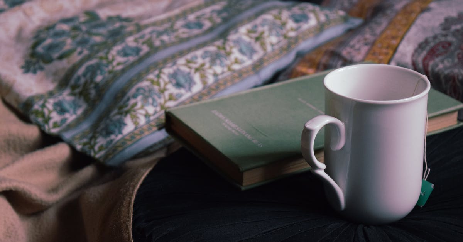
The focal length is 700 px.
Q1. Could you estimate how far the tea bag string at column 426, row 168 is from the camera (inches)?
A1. Roughly 24 inches.

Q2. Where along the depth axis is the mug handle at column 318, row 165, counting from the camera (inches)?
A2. Roughly 21 inches.

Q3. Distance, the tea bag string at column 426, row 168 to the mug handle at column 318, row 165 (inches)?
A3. Roughly 5 inches.

